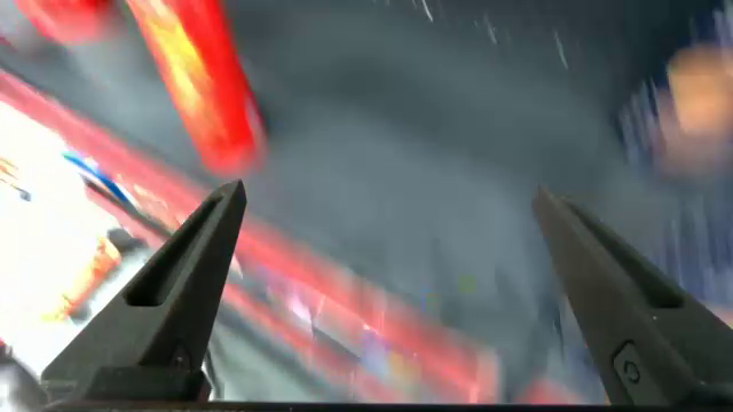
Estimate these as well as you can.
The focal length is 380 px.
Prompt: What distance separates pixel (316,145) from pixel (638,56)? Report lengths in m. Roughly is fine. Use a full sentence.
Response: The segment joining pixel (316,145) and pixel (638,56) has a length of 0.33 m.

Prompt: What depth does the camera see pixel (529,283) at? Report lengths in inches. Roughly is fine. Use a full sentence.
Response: Pixel (529,283) is at a depth of 11 in.

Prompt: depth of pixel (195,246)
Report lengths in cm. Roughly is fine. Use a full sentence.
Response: In camera coordinates, pixel (195,246) has a depth of 9 cm.

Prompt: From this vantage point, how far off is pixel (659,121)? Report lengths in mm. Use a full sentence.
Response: Looking through the camera, pixel (659,121) is about 350 mm away.

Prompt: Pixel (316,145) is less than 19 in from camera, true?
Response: yep

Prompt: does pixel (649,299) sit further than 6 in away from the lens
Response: nope

